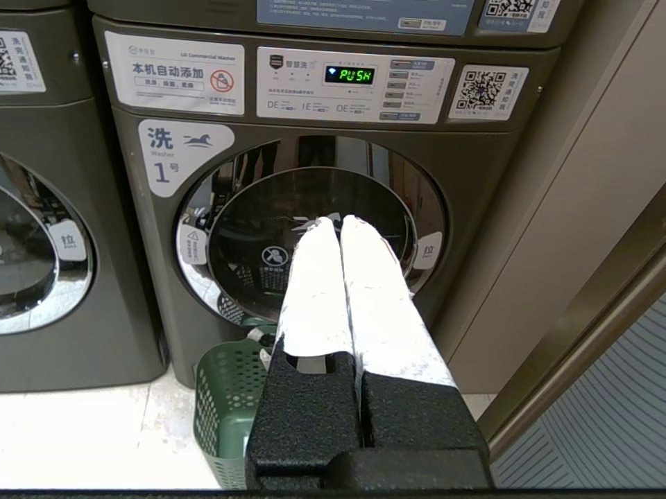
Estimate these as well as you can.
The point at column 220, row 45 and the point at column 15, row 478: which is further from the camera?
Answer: point at column 15, row 478
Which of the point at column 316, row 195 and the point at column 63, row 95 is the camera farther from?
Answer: point at column 316, row 195
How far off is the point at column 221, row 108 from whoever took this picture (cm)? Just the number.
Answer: 66.8
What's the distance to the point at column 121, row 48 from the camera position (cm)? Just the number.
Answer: 60.1
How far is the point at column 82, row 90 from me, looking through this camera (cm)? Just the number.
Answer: 67.1
